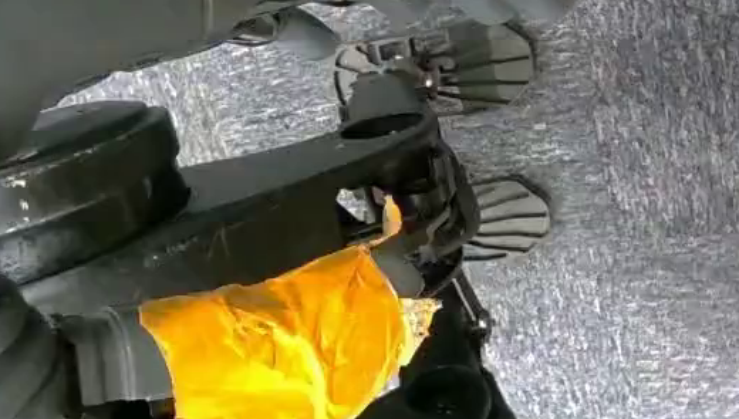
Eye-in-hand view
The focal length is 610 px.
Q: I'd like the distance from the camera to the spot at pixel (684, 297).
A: 26.6 inches
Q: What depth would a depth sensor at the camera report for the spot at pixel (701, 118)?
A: 23.1 inches
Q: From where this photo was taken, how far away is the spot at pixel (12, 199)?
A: 7.6 inches
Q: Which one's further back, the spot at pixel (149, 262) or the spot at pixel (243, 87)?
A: the spot at pixel (243, 87)
